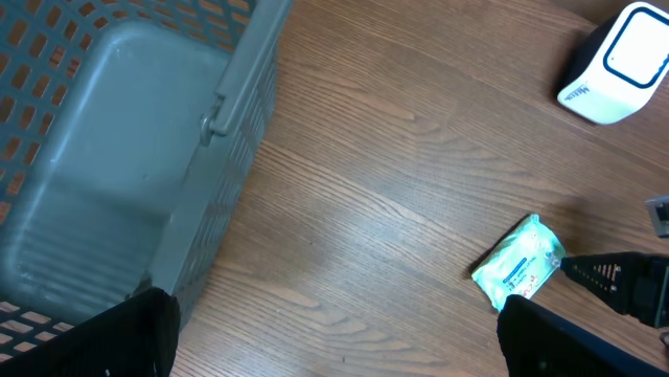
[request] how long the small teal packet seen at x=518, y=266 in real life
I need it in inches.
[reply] I make the small teal packet seen at x=518, y=266 about 4.8 in.
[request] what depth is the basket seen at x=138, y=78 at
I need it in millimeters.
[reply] Somewhere near 440 mm.
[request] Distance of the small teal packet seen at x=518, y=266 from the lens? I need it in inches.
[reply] Looks like 17.1 in.
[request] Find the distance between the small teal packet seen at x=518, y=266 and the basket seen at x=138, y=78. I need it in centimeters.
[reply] That's roughly 55.1 cm.
